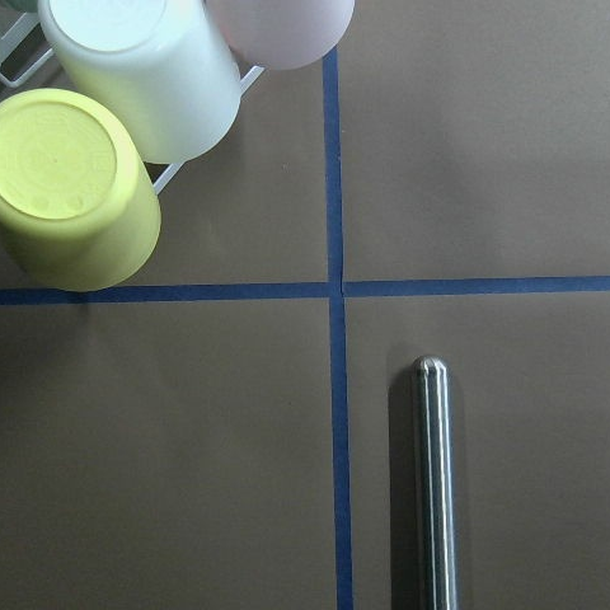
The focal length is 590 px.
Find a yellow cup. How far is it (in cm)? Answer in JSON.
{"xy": [60, 178], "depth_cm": 21.3}
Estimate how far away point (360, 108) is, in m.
0.378
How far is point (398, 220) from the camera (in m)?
0.376
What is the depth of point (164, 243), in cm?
36.8
